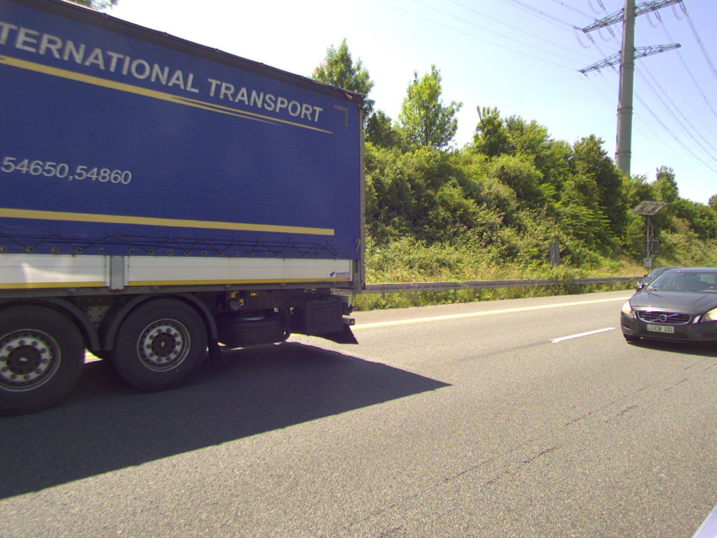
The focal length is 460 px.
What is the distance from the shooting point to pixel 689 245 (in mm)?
55679

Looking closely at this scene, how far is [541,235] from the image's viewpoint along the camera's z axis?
98.1 feet

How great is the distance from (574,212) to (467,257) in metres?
17.0

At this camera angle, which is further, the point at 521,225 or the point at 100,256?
the point at 521,225

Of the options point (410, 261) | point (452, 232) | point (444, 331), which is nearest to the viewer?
point (444, 331)

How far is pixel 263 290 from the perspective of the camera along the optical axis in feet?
21.6

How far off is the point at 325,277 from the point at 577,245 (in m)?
32.1

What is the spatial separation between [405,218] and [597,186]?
23760 mm

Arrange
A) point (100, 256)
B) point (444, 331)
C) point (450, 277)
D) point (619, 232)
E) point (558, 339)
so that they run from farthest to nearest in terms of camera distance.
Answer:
point (619, 232) > point (450, 277) > point (444, 331) > point (558, 339) > point (100, 256)

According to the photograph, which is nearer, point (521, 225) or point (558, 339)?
point (558, 339)

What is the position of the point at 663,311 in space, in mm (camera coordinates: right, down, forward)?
(5528, 748, 8307)

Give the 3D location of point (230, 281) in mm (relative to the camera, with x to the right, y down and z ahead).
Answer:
(-1588, 147, 5835)

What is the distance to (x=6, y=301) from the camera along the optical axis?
451 cm

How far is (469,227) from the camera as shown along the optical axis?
1060 inches

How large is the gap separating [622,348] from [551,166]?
124ft

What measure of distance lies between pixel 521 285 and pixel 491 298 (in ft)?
11.4

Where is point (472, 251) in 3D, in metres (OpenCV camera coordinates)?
(6.09, -0.90, 24.51)

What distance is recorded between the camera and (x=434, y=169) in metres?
28.6

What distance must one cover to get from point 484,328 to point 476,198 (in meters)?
20.4

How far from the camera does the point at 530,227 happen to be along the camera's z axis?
29933 mm

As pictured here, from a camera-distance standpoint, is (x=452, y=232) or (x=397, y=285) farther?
(x=452, y=232)

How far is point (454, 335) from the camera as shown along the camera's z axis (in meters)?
9.68

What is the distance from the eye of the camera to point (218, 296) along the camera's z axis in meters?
6.22
